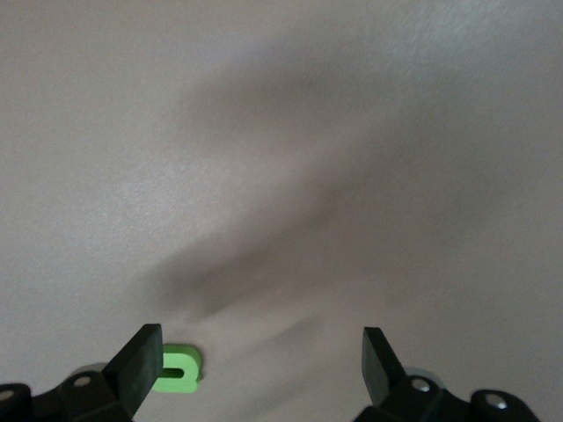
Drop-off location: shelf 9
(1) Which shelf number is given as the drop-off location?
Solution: The drop-off location is shelf 9.
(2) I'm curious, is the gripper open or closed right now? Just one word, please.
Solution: Open
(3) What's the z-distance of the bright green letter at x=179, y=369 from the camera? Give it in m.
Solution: 0.183
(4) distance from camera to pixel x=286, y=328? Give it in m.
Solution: 0.182
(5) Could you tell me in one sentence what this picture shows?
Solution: Two black gripper fingers reach in from the bottom over a plain, shadowed greyish surface, with a small bright green rounded piece partly hidden beside the left finger.
